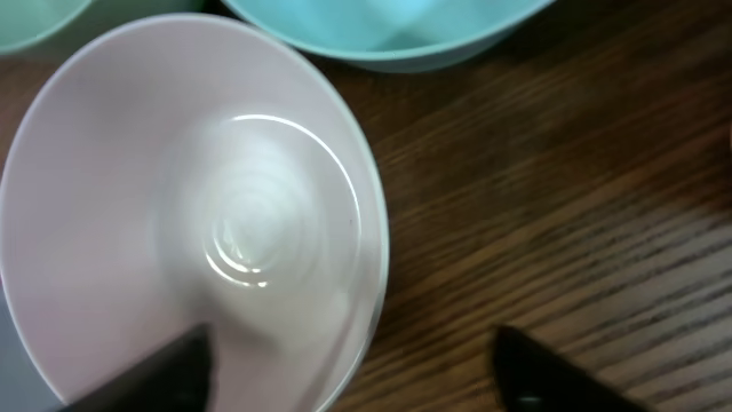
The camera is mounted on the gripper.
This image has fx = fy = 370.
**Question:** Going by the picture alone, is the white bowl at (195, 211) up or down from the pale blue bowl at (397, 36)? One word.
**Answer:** down

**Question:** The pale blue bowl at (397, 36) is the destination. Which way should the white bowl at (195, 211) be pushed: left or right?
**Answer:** right

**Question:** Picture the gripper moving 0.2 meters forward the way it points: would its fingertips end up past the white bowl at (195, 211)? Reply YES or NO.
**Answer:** YES

